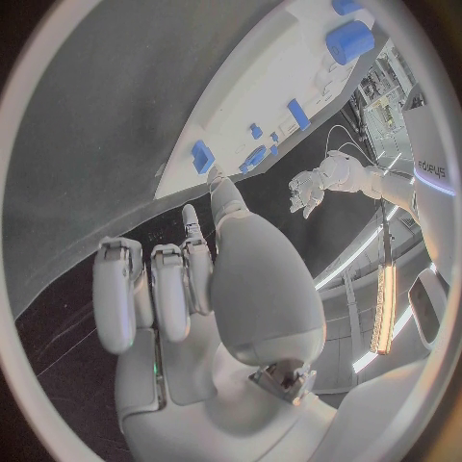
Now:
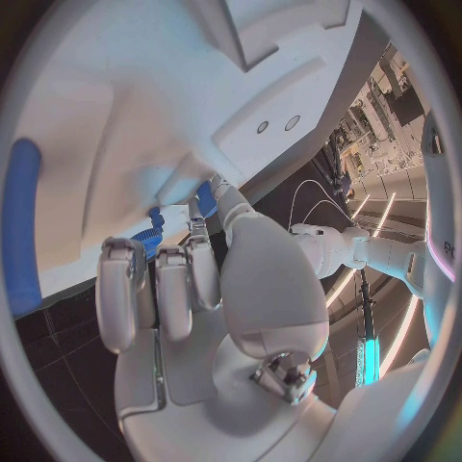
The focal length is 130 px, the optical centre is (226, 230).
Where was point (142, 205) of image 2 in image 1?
[274, 127]
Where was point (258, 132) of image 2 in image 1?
[316, 102]
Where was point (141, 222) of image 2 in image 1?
[265, 137]
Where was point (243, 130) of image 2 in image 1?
[313, 102]
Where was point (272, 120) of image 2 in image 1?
[321, 98]
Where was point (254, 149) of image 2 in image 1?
[312, 108]
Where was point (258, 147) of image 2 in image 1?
[314, 107]
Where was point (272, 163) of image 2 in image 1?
[315, 114]
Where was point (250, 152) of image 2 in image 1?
[311, 109]
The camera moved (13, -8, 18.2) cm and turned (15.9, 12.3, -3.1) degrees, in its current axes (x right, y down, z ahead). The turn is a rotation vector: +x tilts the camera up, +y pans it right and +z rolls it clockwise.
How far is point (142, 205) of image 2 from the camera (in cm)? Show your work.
In image 1: (274, 127)
Lens distortion: too large to triangulate
Depth by eye ~ 10.5 cm
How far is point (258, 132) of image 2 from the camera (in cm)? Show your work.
In image 1: (316, 102)
Lens distortion: too large to triangulate
Depth by eye ~ 10.5 cm
